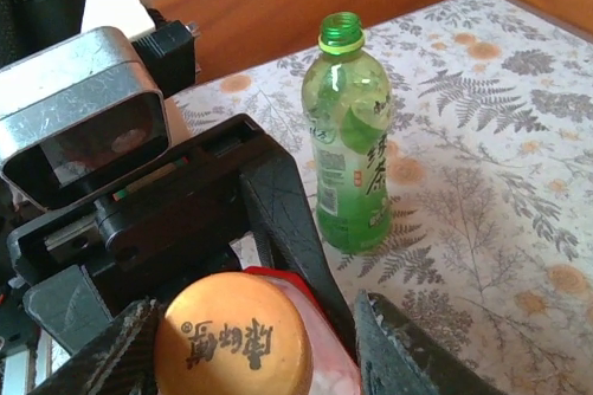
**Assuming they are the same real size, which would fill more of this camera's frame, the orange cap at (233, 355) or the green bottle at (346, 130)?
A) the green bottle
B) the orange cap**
B)

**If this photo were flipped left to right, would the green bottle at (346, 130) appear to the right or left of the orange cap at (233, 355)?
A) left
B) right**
A)

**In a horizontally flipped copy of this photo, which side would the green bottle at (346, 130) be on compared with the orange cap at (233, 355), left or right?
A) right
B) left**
B)

